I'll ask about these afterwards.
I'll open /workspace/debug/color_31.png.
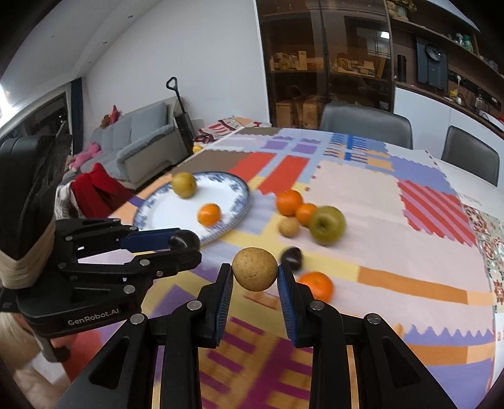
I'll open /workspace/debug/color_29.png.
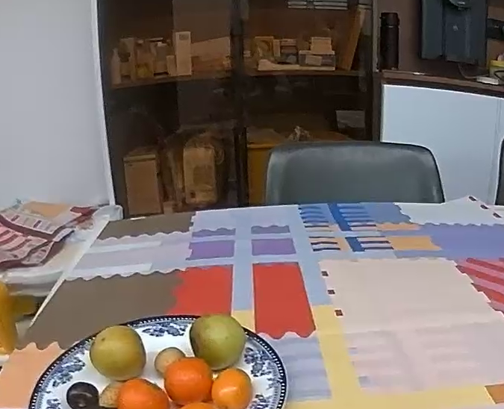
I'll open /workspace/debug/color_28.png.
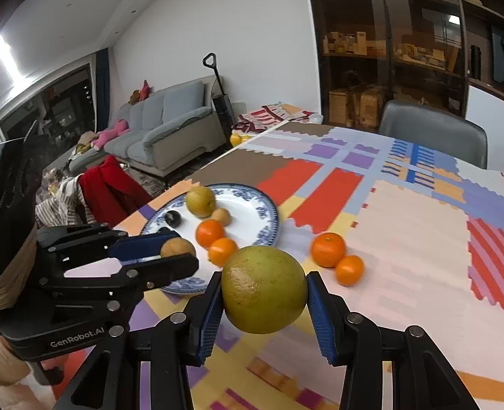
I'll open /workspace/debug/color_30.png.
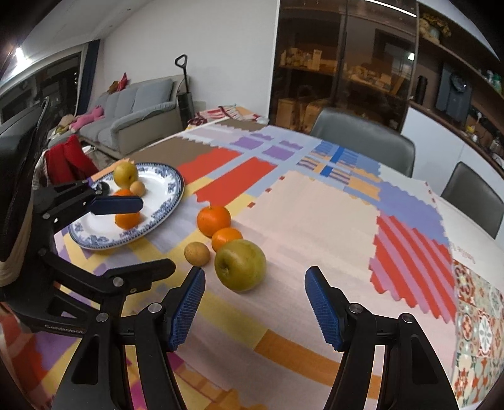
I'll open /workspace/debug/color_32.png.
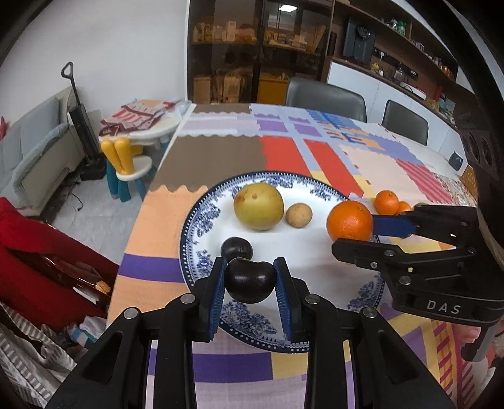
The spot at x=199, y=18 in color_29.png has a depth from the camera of 1.40 meters.
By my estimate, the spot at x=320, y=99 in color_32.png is 0.59 meters from the camera.
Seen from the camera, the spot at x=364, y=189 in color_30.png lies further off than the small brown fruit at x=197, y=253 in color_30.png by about 0.16 meters.
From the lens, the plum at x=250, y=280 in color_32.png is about 0.10 meters away.
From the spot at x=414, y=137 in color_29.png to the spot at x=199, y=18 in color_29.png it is 0.77 meters.
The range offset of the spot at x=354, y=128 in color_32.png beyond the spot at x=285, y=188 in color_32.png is 0.27 meters.
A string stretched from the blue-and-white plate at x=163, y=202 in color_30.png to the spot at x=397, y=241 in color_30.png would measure 0.37 meters.
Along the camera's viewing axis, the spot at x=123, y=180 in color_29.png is 1.51 meters out.
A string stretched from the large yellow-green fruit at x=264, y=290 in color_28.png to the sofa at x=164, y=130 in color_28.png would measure 1.86 meters.
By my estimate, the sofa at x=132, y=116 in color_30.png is 1.35 meters from the camera.
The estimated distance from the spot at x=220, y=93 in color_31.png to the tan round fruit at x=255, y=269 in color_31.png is 1.94 meters.
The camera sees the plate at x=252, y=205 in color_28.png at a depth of 0.33 meters.
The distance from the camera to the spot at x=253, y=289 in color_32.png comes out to 0.10 meters.
